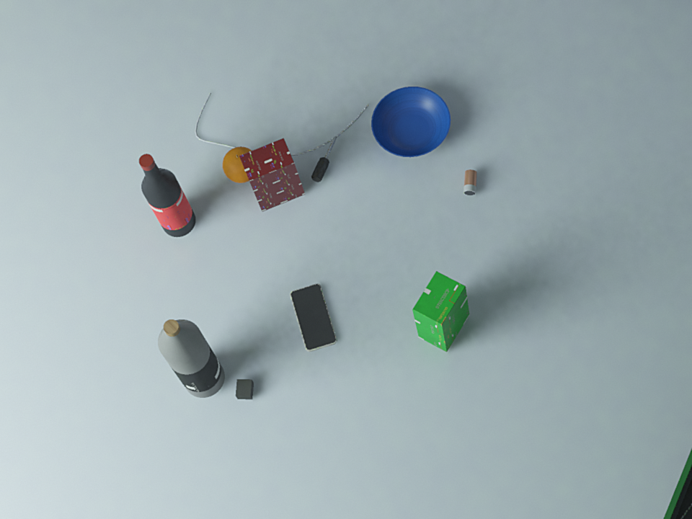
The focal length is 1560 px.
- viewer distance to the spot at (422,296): 308cm.
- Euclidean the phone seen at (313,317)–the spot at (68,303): 54cm.
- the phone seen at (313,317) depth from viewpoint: 326cm.
